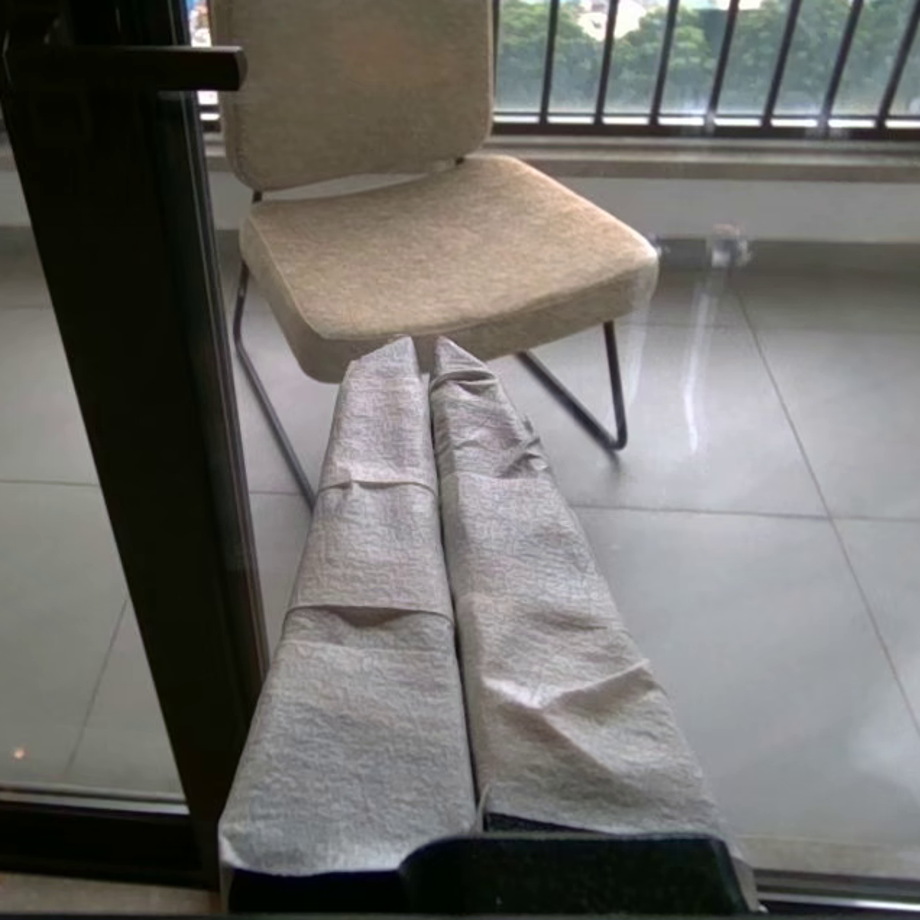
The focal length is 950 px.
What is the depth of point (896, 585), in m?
1.467
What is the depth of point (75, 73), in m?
0.454
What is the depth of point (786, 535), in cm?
155.1
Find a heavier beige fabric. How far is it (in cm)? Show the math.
Position in the image: (466, 253)
Edges: (270, 303), (627, 225)
Span in the image = sqrt((627 - 270)^2 + (303 - 225)^2) = 365 px
Real span: about 60.8 cm
Depth = focal length * real span / span in the image = 950 * 60.8 / 365 = 158.2 cm
